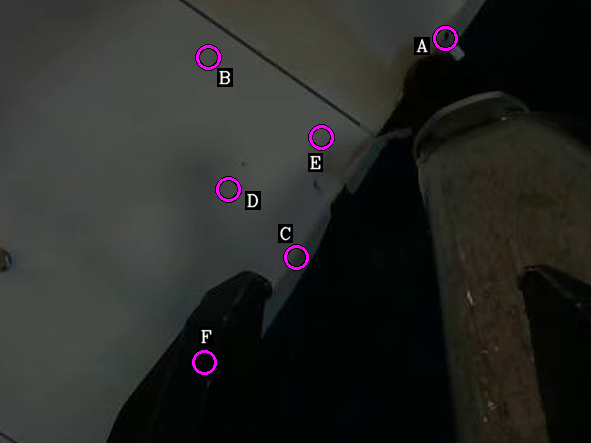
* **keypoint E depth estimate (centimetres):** 66.8
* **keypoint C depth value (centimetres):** 70.4
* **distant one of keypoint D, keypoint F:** keypoint D
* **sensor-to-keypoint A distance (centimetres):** 62.3
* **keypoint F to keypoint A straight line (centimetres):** 60.7
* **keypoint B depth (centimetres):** 67.2
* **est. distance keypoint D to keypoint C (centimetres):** 11.2
